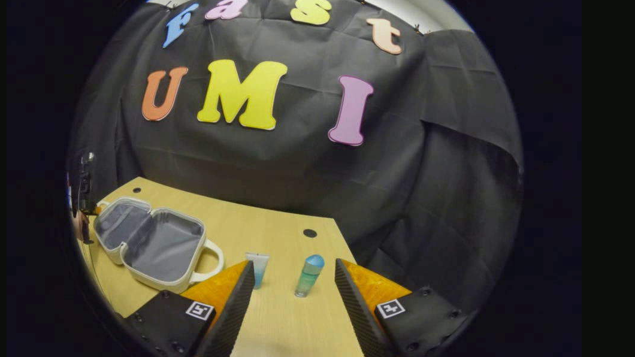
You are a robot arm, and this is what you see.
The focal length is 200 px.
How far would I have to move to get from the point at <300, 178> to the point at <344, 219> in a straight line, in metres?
0.329 m.
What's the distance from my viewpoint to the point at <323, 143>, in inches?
32.6 in.
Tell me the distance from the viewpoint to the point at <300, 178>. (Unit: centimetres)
86.1 cm.
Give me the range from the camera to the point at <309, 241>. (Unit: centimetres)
70.8 cm.
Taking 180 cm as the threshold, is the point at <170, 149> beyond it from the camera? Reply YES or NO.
NO.
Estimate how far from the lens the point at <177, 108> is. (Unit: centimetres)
66.7 cm.
